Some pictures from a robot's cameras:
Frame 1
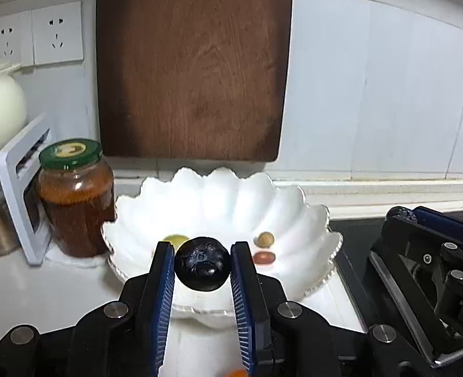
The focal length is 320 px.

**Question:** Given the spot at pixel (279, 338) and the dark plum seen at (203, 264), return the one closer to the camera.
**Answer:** The spot at pixel (279, 338).

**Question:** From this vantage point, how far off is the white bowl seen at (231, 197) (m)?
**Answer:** 0.495 m.

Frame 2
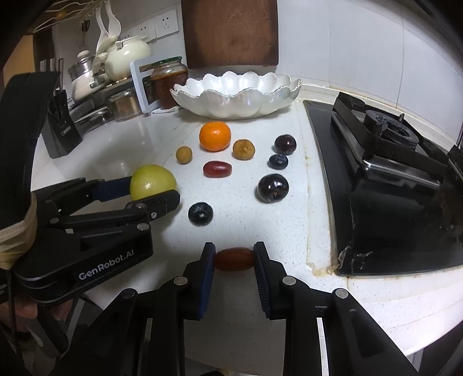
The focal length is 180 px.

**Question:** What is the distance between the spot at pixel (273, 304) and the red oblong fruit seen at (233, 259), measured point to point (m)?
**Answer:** 0.050 m.

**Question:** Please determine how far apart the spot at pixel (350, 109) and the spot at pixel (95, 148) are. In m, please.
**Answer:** 0.583 m.

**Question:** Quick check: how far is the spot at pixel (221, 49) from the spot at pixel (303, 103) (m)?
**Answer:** 0.274 m.

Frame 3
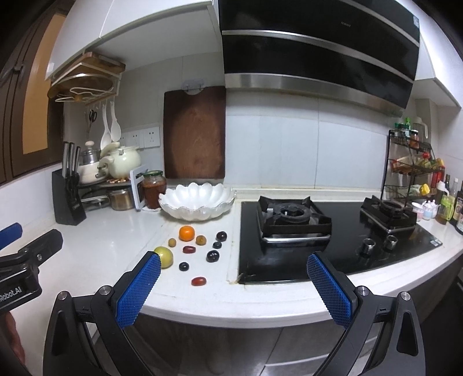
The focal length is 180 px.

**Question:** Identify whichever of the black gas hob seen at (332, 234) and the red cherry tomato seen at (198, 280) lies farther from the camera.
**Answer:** The black gas hob.

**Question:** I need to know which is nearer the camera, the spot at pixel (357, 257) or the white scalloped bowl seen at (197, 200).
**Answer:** The spot at pixel (357, 257).

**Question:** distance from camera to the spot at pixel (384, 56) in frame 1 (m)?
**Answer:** 0.440 m.

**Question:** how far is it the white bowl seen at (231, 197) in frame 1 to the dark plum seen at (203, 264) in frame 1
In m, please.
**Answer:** 0.381 m.

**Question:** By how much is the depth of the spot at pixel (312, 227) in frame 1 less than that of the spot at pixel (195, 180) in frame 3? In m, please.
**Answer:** 0.364 m.

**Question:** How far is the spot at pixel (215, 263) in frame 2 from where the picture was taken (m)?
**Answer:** 0.114 m.

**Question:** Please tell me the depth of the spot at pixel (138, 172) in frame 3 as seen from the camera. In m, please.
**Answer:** 0.635 m.

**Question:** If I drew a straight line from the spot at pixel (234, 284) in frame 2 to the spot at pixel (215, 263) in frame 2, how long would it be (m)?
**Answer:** 0.022 m.

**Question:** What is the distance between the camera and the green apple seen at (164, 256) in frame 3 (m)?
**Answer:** 0.351 m.

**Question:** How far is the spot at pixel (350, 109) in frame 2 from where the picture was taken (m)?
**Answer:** 0.277 m.

